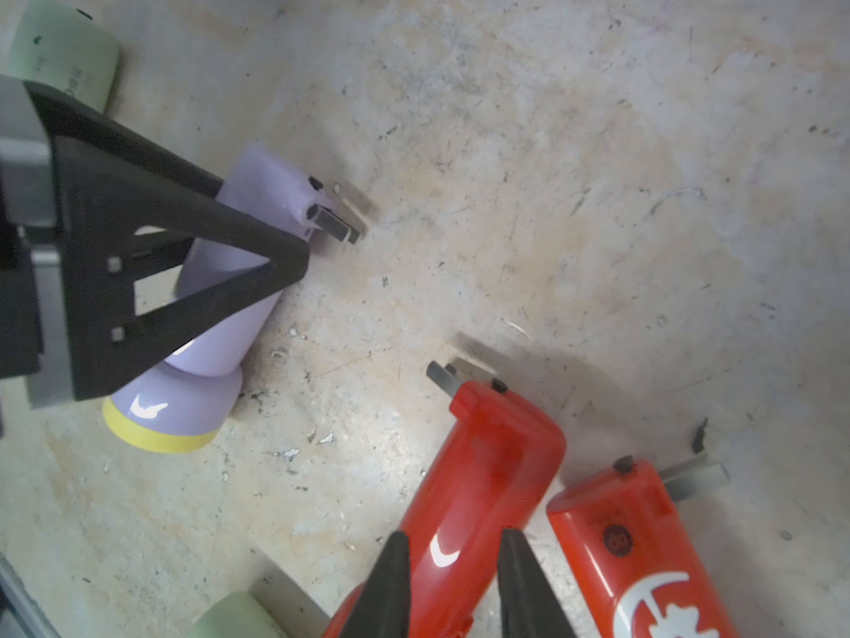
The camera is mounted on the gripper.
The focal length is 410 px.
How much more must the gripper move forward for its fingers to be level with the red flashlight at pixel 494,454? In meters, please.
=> about 0.031 m
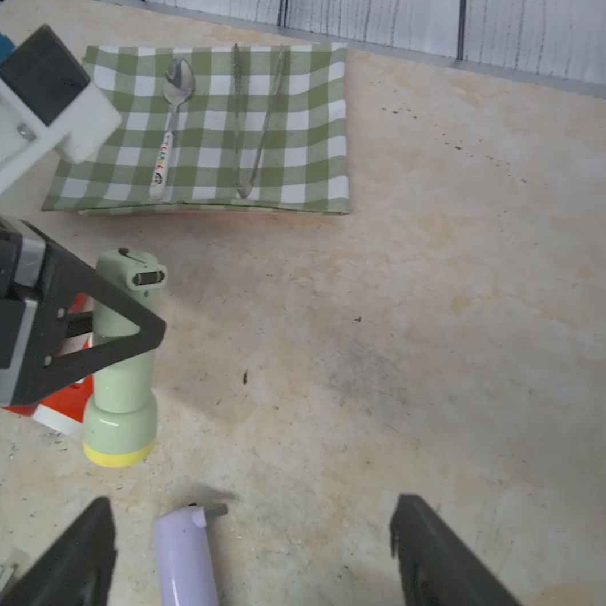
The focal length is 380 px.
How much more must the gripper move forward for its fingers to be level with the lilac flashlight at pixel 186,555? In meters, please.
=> about 0.090 m
